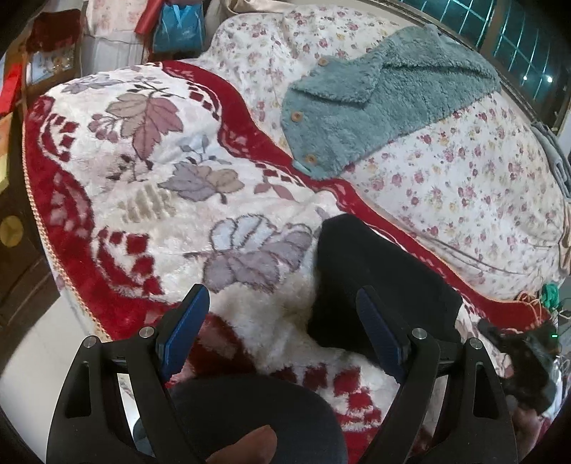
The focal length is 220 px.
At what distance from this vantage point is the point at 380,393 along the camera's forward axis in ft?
0.541

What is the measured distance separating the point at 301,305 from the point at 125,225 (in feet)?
0.728

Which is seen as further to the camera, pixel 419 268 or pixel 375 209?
pixel 375 209

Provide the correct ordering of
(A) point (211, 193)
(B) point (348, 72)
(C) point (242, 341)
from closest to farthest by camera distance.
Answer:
(C) point (242, 341), (A) point (211, 193), (B) point (348, 72)

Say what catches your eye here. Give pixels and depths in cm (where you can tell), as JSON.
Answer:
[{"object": "black pants", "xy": [375, 275], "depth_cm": 18.0}, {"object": "floral sheet", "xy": [464, 171], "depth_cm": 41.1}, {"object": "blue bag", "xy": [178, 25]}]

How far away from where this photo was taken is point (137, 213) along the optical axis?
0.760ft

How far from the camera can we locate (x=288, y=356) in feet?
0.550

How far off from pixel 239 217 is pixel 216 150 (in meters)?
0.214

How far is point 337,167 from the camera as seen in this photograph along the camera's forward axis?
468mm

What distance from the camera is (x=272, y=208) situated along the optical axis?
0.314 meters

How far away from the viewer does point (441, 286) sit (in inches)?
7.30

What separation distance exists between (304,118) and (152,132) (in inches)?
13.32

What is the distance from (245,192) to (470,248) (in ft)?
1.853

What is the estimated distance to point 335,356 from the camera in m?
0.176

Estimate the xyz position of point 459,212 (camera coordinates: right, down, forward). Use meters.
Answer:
(0.445, -0.052, 0.421)

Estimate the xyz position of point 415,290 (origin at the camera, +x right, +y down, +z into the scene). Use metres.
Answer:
(0.127, 0.054, 0.178)

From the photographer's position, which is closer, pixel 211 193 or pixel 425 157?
pixel 211 193

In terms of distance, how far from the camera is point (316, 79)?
1.439 ft
